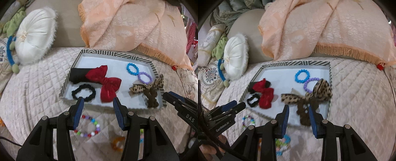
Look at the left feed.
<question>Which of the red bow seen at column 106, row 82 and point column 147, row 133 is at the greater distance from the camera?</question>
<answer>The red bow seen at column 106, row 82</answer>
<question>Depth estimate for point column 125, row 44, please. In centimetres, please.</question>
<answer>33.7 centimetres</answer>
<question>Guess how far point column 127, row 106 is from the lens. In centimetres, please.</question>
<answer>20.4 centimetres</answer>
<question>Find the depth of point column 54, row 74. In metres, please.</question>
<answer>0.280 metres</answer>
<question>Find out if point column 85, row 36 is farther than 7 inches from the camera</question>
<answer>Yes</answer>
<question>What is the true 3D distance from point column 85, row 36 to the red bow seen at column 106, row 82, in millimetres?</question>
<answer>278 millimetres</answer>
